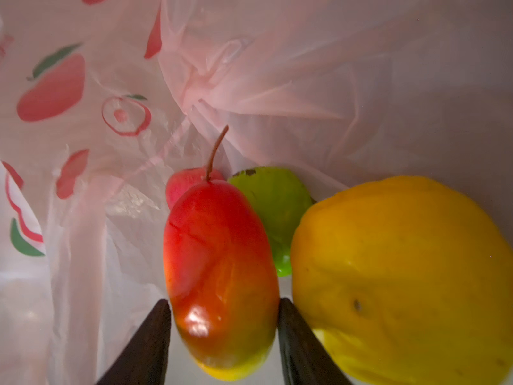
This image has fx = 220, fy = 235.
red-yellow mango in frame: yep
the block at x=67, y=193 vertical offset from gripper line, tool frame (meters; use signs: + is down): not found
